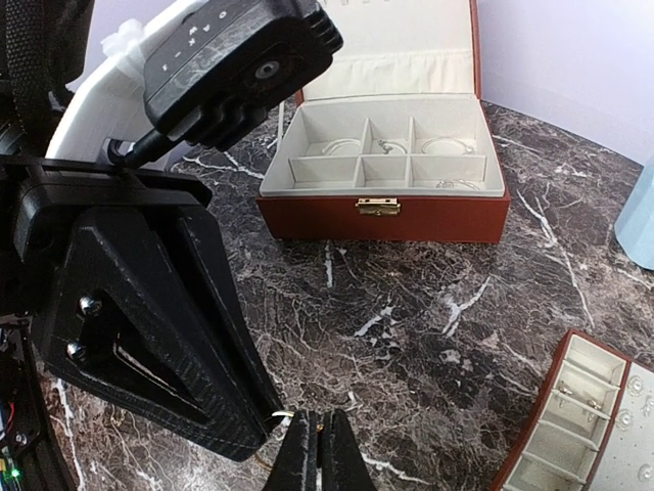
Checking pixel (374, 300) against pixel (156, 258), the farther from the camera turns out to be pixel (374, 300).
The distance between the lens and pixel (578, 119) is 38.6 cm.
The distance from pixel (320, 231) to pixel (156, 258) is 25.8 cm.
The camera depth at pixel (337, 350) is 27.5 cm.
The estimated depth of pixel (516, 24) from the camera is 36.3 cm.
Behind pixel (558, 436), at a greater camera distance, sits pixel (320, 231), by 16.0 cm.
